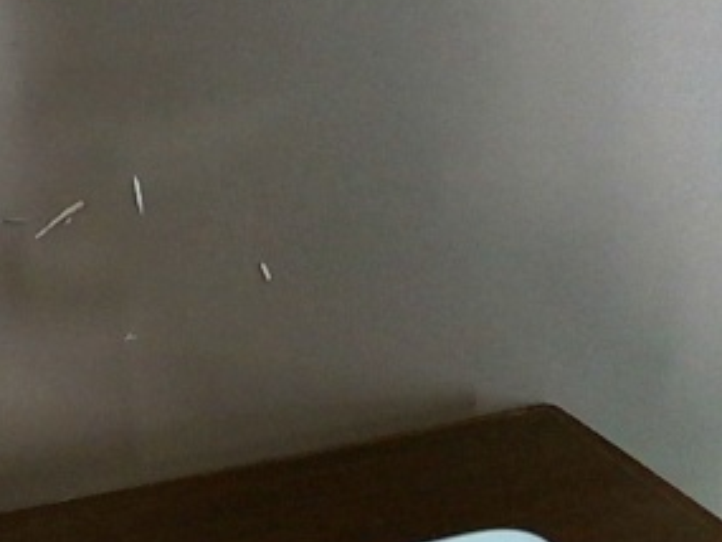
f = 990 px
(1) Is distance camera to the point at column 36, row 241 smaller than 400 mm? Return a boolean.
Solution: True
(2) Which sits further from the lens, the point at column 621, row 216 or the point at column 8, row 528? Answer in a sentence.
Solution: I'd go with the point at column 621, row 216.
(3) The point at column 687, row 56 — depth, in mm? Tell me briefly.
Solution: Around 347 mm.
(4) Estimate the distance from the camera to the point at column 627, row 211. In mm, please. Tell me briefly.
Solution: Estimated at 354 mm.
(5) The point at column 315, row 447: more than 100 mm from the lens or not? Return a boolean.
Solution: True
